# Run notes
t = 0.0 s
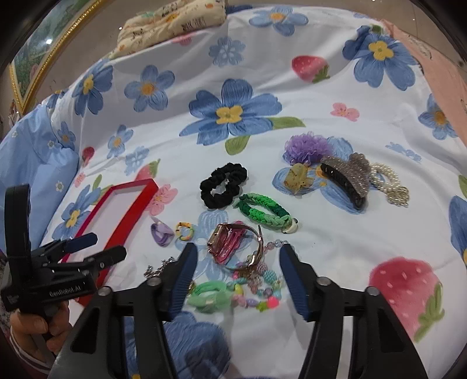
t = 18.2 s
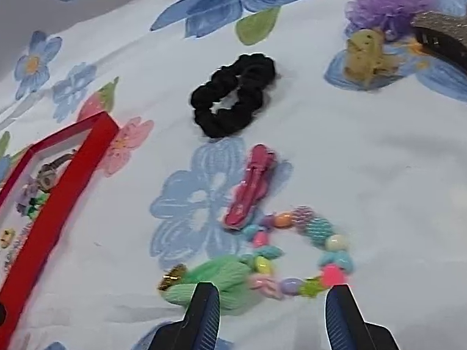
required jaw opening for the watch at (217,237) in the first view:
7 cm
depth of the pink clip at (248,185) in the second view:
24 cm
